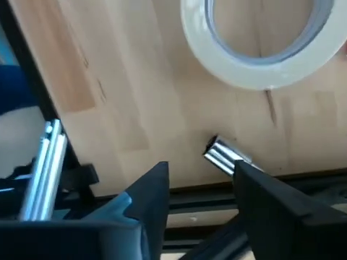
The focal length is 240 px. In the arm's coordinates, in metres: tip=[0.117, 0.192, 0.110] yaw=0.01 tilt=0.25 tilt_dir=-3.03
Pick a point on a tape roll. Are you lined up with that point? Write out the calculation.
Tape roll: at (271, 43)
Going straight down, the gripper lands at: (225, 103)
Gap right in the image ≈ 0.035 m
Gap up in the image ≈ 0.053 m
Image right, in the arm's axes = (cos(yaw), sin(yaw)) = (cos(0.01), sin(0.01)) = (1.000, 0.010)
Image up, in the arm's axes = (-sin(yaw), cos(yaw)) = (-0.010, 1.000)
Move = gap right × image right + gap up × image up = 0.035 × (1.000, 0.010) + 0.053 × (-0.010, 1.000) = (0.034, 0.053) m
Goal = tip + move = (0.117, 0.192) + (0.034, 0.053) = (0.151, 0.245) m
Distance to move = √(0.034² + 0.053²) = 0.063 m
Lined up (within 0.02 m)? 0.063 ≥ 0.02, so no
